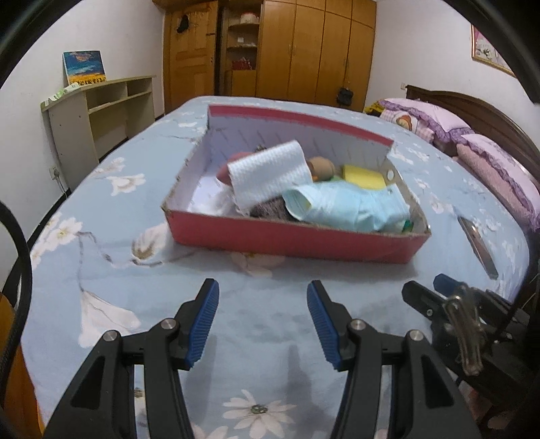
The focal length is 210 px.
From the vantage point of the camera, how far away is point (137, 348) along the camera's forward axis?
0.204ft

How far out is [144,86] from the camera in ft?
4.564

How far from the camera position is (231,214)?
20.0cm

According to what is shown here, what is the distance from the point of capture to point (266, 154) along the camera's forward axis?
0.606 ft

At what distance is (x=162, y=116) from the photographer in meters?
2.690

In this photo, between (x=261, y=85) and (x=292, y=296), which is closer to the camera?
(x=292, y=296)

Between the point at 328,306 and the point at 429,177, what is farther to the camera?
the point at 429,177

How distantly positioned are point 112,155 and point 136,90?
1724 millimetres

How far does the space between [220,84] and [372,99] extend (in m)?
2.278

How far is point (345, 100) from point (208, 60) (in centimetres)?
203.2

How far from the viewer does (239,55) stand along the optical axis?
221.9 centimetres

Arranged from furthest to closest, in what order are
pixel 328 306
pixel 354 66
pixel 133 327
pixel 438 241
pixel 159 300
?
pixel 354 66 > pixel 438 241 > pixel 159 300 > pixel 133 327 > pixel 328 306

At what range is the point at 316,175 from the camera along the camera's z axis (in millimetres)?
246

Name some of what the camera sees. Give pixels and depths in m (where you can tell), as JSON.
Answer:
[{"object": "white textured cloth", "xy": [270, 173], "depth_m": 0.188}, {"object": "red cardboard box", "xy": [290, 241], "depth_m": 0.179}, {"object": "brown ball", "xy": [320, 166], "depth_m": 0.249}, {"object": "yellow sponge", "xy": [362, 176], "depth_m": 0.267}, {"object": "beige shelf", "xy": [101, 111]}]

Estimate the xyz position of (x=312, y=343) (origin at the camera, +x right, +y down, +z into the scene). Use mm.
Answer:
(40, 88, 141)

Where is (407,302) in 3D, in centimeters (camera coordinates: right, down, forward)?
(11.9, 5.8, 12.9)

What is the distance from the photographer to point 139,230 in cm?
19.6

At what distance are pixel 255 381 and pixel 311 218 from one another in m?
0.133
